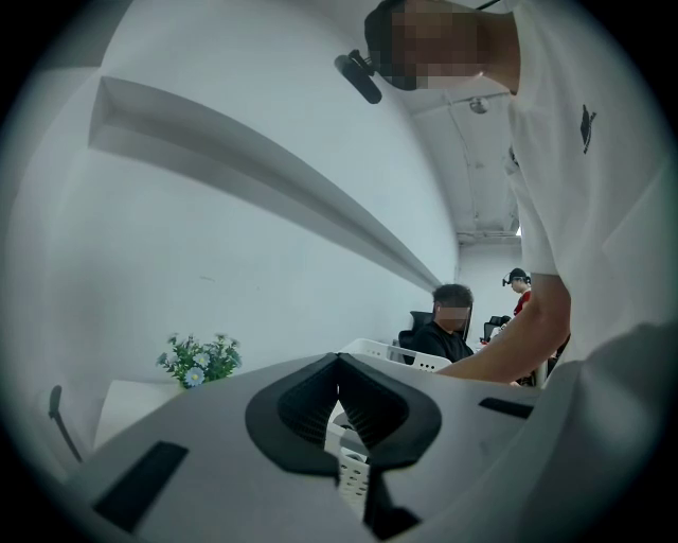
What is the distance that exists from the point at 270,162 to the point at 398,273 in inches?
47.83

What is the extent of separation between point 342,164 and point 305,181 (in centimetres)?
17.5

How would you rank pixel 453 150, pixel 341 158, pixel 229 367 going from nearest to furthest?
pixel 229 367 < pixel 341 158 < pixel 453 150

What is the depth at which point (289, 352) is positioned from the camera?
25.31 inches

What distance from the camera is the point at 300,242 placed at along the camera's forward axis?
0.65 meters

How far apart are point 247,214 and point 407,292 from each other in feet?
4.81

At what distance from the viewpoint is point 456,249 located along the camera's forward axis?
3.24 metres

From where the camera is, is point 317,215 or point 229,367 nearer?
point 229,367

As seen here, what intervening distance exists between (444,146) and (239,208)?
2.59m

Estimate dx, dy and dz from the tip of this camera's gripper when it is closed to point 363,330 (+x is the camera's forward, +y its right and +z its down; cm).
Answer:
(91.4, 14.8, 32.7)

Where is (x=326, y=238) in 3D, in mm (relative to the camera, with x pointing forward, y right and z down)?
(755, -65, -169)

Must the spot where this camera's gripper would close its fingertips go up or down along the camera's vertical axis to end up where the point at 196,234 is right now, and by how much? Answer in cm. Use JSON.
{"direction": "up", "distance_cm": 17.1}

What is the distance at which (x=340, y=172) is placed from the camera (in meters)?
0.59

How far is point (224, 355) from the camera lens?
299mm

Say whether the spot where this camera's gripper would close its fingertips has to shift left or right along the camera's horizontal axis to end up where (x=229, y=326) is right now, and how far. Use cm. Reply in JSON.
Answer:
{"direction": "left", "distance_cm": 38.8}

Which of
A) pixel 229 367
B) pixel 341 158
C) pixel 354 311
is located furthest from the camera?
pixel 354 311

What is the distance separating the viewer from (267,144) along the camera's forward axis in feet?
1.28

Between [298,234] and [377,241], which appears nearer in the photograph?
[298,234]

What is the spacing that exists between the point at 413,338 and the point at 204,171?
121.3 cm

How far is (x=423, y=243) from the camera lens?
1350 millimetres

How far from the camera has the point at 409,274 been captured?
153.2cm

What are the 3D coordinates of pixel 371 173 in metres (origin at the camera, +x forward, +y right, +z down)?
(0.746, 0.160, -0.519)

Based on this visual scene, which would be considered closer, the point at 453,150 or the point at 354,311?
the point at 354,311

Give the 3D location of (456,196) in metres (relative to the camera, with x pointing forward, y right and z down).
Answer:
(2.440, 2.151, -1.426)

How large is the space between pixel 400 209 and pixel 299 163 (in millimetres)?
757

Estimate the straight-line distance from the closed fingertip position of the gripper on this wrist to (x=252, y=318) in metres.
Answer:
0.54

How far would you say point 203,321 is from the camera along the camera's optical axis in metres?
0.41
